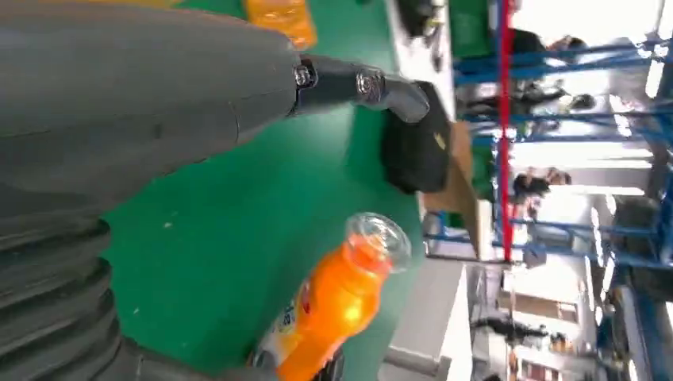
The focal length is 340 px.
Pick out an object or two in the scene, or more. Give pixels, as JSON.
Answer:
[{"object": "held bottle", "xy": [338, 306]}]

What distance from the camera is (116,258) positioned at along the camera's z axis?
0.301 m
